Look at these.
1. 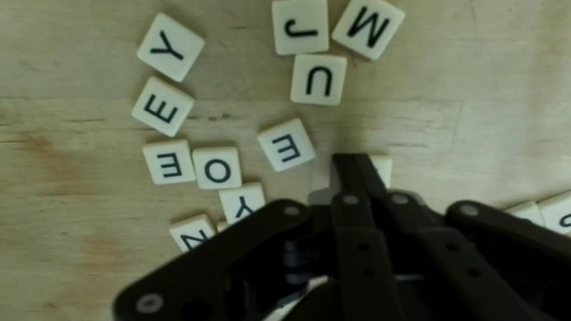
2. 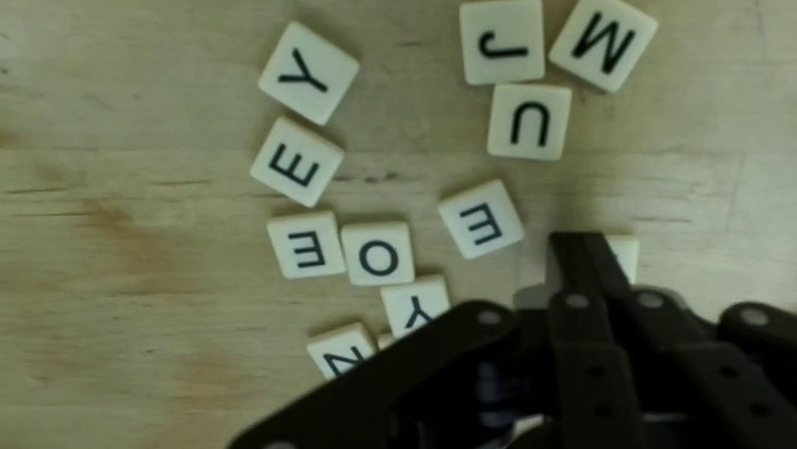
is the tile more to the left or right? Right
